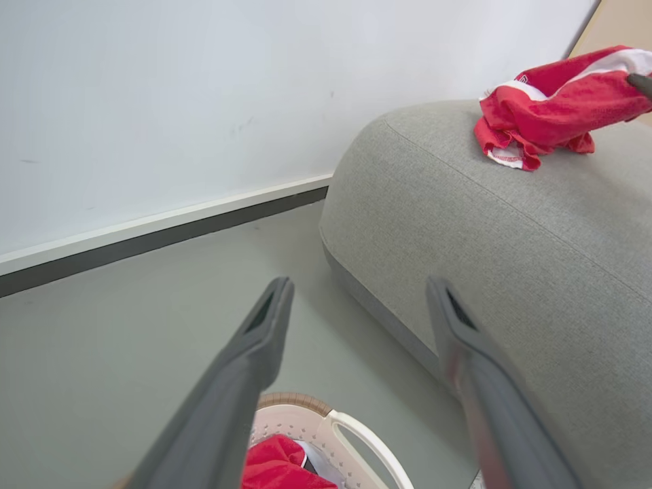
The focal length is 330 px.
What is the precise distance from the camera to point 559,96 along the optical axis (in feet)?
1.154

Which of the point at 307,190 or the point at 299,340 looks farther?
the point at 307,190

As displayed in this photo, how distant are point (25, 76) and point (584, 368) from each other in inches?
25.73

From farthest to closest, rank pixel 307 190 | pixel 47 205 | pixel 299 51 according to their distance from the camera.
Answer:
1. pixel 307 190
2. pixel 299 51
3. pixel 47 205

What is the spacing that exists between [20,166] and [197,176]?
226mm

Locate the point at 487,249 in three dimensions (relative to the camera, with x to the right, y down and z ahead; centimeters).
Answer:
(17.8, 0.6, 34.9)

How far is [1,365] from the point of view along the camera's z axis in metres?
0.414

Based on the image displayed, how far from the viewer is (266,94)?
0.565 metres

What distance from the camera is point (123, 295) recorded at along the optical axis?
52.8 cm

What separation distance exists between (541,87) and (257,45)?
398mm

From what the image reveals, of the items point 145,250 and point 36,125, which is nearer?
point 36,125

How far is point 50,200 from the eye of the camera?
0.455 m

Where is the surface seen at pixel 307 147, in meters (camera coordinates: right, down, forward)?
(-0.037, -0.199, 0.700)

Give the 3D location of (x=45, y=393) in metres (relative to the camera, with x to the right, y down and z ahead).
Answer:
(-0.340, 0.180, 0.403)

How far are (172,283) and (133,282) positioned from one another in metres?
0.058

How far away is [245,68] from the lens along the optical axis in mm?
516

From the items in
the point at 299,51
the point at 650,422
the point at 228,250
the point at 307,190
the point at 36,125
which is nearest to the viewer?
the point at 650,422

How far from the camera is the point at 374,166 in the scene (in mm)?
438

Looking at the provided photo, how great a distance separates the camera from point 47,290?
50.5 cm

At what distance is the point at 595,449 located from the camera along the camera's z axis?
0.310m

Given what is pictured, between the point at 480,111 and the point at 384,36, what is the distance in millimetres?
299

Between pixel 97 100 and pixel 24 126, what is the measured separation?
0.083 m

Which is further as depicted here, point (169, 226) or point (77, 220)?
point (169, 226)
